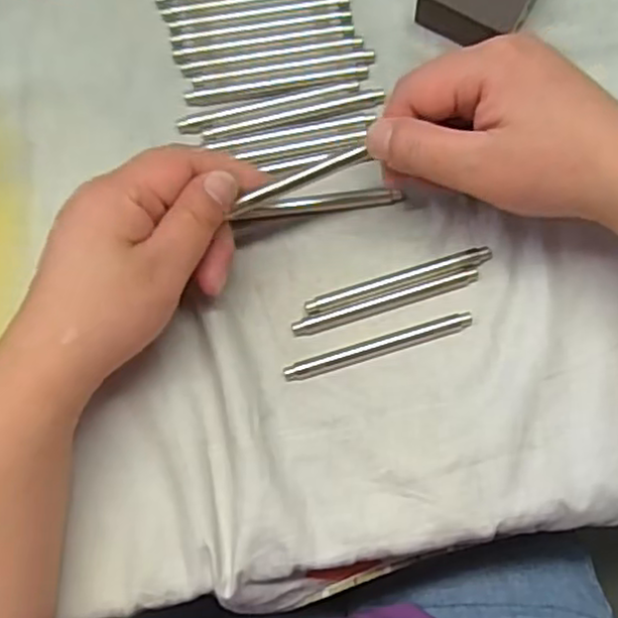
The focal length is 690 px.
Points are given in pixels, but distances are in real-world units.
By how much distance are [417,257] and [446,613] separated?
25.2cm

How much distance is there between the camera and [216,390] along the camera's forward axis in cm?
33.4

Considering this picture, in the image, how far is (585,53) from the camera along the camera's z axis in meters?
0.37

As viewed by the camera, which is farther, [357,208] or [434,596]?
[434,596]

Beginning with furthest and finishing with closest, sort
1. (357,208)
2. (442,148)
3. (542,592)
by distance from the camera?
(542,592) → (357,208) → (442,148)

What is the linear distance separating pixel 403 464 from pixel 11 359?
0.564 ft

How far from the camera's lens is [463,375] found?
32.8 cm

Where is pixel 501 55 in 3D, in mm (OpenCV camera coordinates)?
(78, -98, 285)

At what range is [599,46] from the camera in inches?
14.47

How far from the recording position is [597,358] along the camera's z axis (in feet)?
1.06

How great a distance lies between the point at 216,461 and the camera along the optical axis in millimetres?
326

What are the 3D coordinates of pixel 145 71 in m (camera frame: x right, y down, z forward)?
(-0.082, -0.119, 0.388)

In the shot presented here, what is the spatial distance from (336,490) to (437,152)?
6.14 inches

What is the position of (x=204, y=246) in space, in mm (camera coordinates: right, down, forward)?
(-43, -24, 307)

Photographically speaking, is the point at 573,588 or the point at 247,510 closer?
the point at 247,510

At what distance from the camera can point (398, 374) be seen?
0.33 metres

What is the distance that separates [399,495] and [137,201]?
0.563 feet

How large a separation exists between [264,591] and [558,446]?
0.521 feet

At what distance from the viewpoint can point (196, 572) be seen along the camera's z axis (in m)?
0.31

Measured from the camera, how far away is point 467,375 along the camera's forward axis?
1.075 feet

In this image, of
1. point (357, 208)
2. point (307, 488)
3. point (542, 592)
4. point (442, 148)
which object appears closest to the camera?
point (442, 148)

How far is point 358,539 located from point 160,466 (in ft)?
0.32

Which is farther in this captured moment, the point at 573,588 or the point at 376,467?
the point at 573,588
